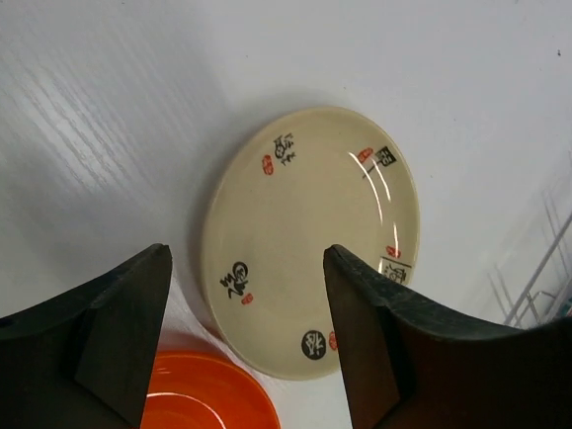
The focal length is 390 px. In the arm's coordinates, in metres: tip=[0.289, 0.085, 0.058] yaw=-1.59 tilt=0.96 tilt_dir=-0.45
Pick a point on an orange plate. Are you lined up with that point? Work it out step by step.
Orange plate: pixel (204, 398)
Where the gripper would land if lowered straight down: (207, 242)
Error right in the image ≈ -0.003 m
Error up in the image ≈ -0.077 m
Image right, in the arm's axes = (cos(yaw), sin(yaw)) = (cos(-1.59), sin(-1.59)) = (-0.019, -1.000)
Image up, in the arm's axes = (-sin(yaw), cos(yaw)) = (1.000, -0.019)
Move = error right × image right + error up × image up = -0.003 × (-0.019, -1.000) + (-0.077) × (1.000, -0.019) = (-0.077, 0.004) m
New position = tip + move = (0.289, 0.085) + (-0.077, 0.004) = (0.212, 0.089) m
Distance to move = √((-0.077)² + 0.004²) = 0.077 m
Lined up (within 0.02 m)? 0.077 ≥ 0.02, so no
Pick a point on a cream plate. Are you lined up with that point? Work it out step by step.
Cream plate: pixel (320, 180)
Where the gripper would land if lowered straight down: (207, 242)
Error right in the image ≈ 0.071 m
Error up in the image ≈ 0.029 m
Image right, in the arm's axes = (cos(yaw), sin(yaw)) = (cos(-1.59), sin(-1.59)) = (-0.019, -1.000)
Image up, in the arm's axes = (-sin(yaw), cos(yaw)) = (1.000, -0.019)
Move = error right × image right + error up × image up = 0.071 × (-0.019, -1.000) + 0.029 × (1.000, -0.019) = (0.028, -0.072) m
New position = tip + move = (0.289, 0.085) + (0.028, -0.072) = (0.317, 0.013) m
Distance to move = √(0.028² + (-0.072)²) = 0.077 m
Lined up (within 0.02 m)? 0.077 ≥ 0.02, so no
